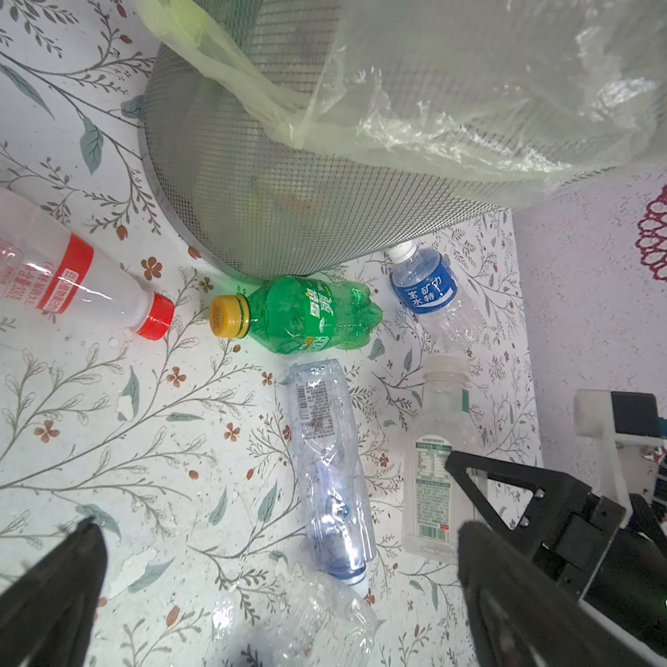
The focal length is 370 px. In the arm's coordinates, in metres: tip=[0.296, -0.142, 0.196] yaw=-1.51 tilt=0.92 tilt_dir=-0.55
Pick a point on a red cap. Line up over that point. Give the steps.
Red cap: at (156, 317)
Where the gripper would land: (114, 473)
Gap right in the picture ≈ 0.010 m
Gap up in the picture ≈ 0.094 m
Picture right, in the arm's axes = (cos(yaw), sin(yaw)) = (cos(-1.51), sin(-1.51)) = (0.061, -0.998)
Picture up, in the arm's axes = (-sin(yaw), cos(yaw)) = (0.998, 0.061)
Move = gap right × picture right + gap up × picture up = 0.010 × (0.061, -0.998) + 0.094 × (0.998, 0.061) = (0.094, -0.004) m
Target = tip + move = (0.296, -0.142) + (0.094, -0.004) = (0.390, -0.146) m
Distance to move = √(0.094² + (-0.004)²) = 0.094 m
Lined up before moving (within 0.02 m)? 0.094 ≥ 0.02, so no
